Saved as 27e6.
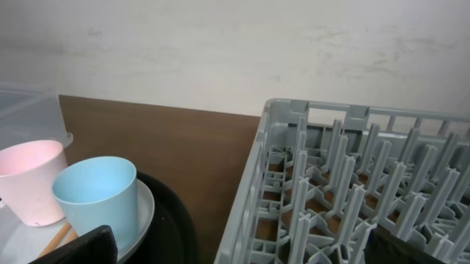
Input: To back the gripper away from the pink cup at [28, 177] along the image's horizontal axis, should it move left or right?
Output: Right
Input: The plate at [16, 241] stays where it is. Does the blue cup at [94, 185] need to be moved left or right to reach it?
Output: Left
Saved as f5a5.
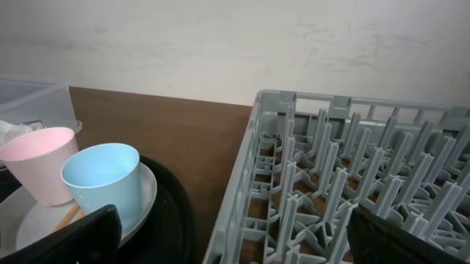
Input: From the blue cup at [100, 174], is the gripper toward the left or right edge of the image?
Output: Right
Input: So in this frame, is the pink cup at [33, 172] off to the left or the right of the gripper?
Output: Left
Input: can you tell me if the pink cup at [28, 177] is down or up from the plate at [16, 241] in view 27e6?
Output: Up
